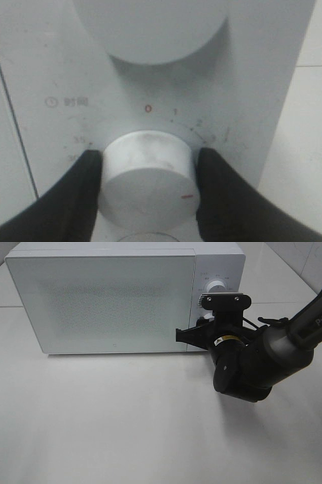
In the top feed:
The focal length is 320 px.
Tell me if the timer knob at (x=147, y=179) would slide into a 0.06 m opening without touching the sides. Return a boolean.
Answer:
true
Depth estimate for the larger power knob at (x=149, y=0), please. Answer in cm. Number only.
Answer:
7
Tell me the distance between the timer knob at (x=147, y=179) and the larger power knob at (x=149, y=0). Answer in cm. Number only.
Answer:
6
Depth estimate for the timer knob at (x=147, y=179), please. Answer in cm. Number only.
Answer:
11
